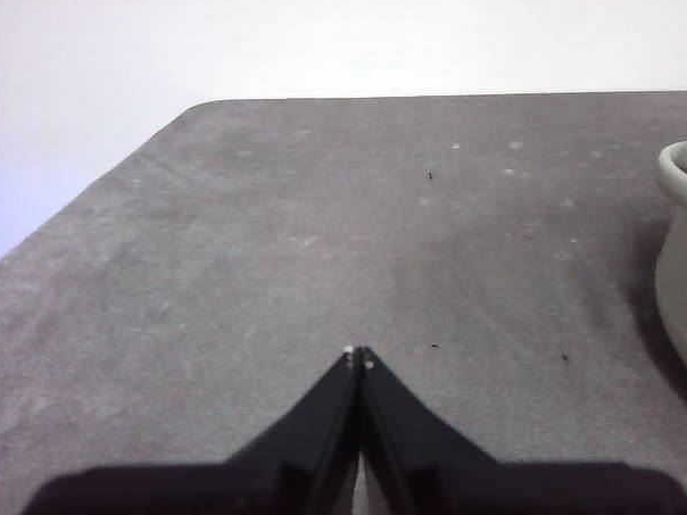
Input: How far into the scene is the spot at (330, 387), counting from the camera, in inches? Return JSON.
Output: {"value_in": 4.2}
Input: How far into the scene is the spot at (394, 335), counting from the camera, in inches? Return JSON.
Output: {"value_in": 12.4}
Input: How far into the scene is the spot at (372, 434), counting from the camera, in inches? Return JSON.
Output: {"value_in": 3.9}
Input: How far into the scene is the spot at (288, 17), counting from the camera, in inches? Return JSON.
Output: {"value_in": 27.9}
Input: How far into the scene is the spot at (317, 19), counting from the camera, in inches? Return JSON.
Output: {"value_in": 27.8}
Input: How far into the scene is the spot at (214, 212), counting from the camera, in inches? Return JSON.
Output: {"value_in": 18.5}
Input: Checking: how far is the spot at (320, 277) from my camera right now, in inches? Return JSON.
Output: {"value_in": 14.6}
